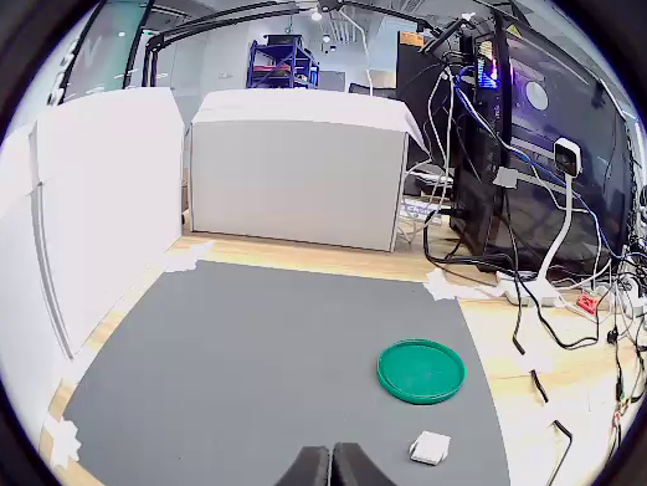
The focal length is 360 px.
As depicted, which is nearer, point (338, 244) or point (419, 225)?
point (338, 244)

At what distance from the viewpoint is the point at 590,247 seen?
0.475 m

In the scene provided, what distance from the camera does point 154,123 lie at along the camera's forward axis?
0.408 metres

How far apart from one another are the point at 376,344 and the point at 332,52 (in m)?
5.691

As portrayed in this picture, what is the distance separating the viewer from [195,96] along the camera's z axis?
12.793 feet

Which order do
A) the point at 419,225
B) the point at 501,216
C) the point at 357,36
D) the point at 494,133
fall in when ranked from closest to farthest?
the point at 494,133
the point at 501,216
the point at 419,225
the point at 357,36

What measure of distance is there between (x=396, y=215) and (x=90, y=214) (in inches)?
17.14

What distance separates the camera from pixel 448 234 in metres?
0.646

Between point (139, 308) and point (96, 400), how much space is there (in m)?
0.160

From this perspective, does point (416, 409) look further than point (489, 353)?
No

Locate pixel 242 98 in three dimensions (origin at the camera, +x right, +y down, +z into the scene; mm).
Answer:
(-131, -237, 509)

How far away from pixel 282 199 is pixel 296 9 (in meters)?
0.355

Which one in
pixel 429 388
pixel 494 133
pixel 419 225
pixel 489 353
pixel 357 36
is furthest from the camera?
pixel 357 36

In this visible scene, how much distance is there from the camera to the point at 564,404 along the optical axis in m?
0.221

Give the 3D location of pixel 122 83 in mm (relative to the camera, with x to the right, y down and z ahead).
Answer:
(-1801, -1475, 2128)

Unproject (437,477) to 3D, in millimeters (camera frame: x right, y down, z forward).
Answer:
(83, 168, 180)

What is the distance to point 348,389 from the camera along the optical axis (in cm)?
27.6

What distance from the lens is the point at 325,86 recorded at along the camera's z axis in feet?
16.813

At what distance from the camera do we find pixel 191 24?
0.435 meters

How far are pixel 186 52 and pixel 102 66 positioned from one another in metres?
1.866

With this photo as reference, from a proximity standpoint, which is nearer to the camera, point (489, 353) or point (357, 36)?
point (489, 353)

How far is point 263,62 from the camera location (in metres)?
4.042

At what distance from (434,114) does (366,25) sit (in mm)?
5018
